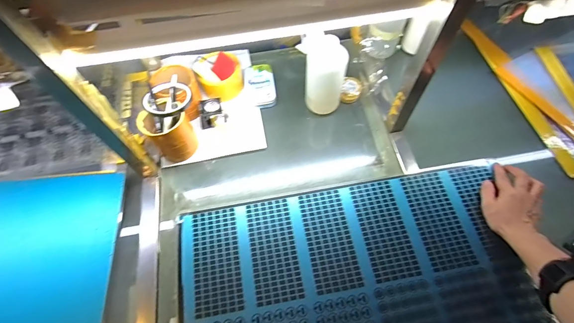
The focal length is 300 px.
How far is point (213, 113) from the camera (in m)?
0.609
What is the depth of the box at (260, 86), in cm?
67.7
